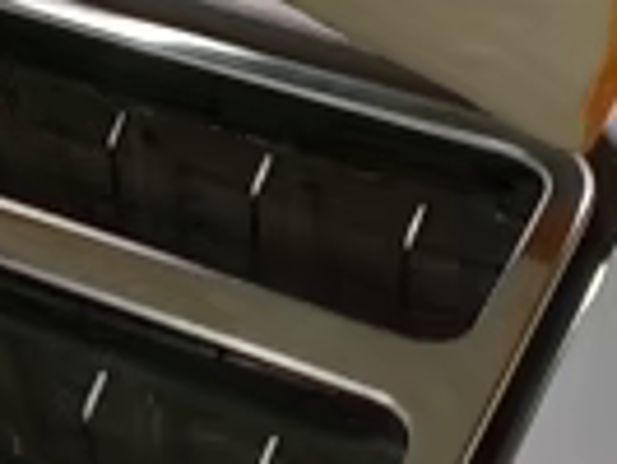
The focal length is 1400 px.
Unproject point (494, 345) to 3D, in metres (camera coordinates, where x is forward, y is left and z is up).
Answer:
(0.175, -0.023, -0.014)

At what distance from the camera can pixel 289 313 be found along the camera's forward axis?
0.180 meters

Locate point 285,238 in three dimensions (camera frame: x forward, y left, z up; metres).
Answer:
(0.231, 0.004, -0.001)

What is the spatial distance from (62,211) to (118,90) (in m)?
0.031

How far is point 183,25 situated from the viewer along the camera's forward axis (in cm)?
22.7

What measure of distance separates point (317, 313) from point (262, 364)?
0.41 inches

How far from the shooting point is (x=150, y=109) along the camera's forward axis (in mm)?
231

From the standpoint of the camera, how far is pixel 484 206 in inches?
8.21

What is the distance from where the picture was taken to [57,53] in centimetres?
23.5

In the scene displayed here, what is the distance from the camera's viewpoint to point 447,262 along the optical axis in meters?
0.217

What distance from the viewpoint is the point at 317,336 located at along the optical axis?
0.582 feet

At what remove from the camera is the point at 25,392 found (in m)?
0.204

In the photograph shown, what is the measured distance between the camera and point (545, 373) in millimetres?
172

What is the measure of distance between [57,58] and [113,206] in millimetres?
28

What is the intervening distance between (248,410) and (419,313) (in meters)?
0.050

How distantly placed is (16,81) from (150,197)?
0.031 meters

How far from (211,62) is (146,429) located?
6.1 cm

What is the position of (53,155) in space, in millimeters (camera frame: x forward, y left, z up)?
(246, 45, 14)
